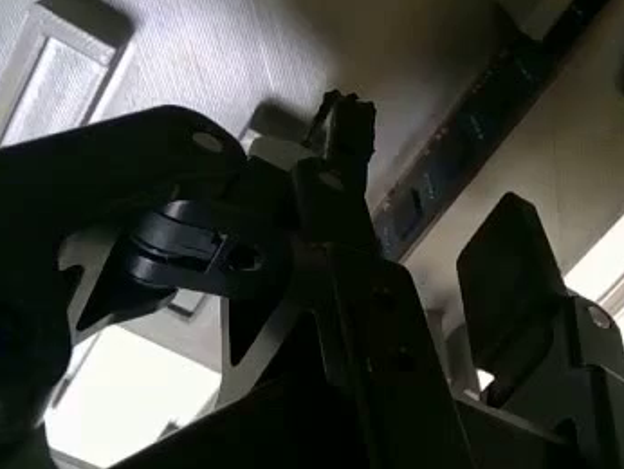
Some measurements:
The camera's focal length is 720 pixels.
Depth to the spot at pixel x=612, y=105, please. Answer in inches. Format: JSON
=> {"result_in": 6.1}
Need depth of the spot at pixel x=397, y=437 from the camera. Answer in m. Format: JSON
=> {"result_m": 0.069}
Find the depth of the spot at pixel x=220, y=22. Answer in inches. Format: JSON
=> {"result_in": 5.9}
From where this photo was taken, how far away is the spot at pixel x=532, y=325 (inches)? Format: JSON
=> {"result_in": 4.6}
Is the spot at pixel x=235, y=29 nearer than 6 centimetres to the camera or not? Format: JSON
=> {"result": false}
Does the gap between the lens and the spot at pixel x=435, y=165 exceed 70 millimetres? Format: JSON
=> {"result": true}
